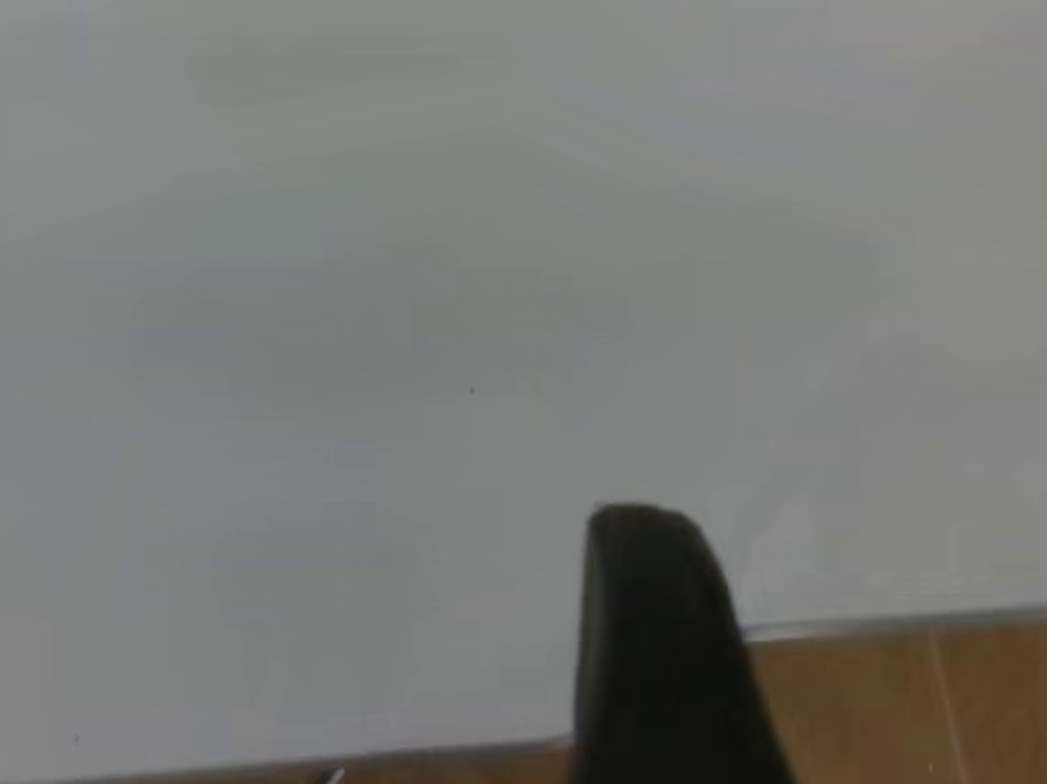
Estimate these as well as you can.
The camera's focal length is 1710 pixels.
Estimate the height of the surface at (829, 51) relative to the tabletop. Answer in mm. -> Approx. 0 millimetres.
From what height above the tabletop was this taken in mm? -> Approx. 449 millimetres.
